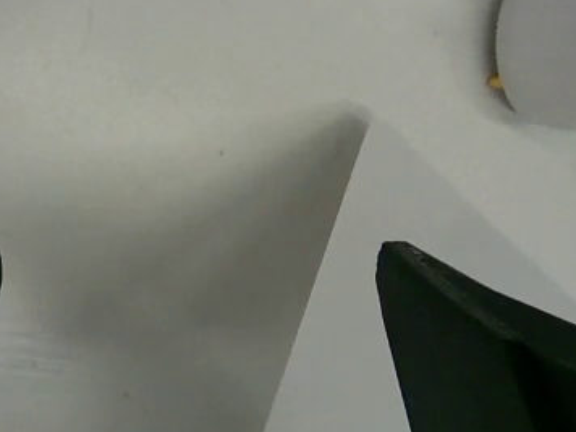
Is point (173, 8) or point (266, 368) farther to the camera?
point (266, 368)

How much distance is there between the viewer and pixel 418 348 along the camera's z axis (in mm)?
126

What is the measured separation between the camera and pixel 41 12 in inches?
11.71

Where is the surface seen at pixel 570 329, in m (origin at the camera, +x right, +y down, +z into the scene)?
(0.040, 0.016, 0.095)

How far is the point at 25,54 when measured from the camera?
296 millimetres

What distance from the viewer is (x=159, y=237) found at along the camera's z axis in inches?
14.26

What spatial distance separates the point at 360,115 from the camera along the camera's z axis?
442mm

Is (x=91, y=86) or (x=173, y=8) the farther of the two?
(x=173, y=8)

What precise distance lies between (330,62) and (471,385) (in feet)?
1.116

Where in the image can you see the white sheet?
(345, 387)

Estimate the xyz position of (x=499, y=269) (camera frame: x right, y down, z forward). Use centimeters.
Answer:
(18.1, 4.5, 57.5)

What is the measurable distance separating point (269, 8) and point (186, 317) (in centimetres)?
19.4

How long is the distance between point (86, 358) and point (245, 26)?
21.3cm

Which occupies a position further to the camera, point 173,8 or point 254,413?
point 254,413

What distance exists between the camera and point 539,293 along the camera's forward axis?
62.3cm

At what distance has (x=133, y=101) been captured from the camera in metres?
0.336

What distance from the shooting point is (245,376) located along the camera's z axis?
0.419m

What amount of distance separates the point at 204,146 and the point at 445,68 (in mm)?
217
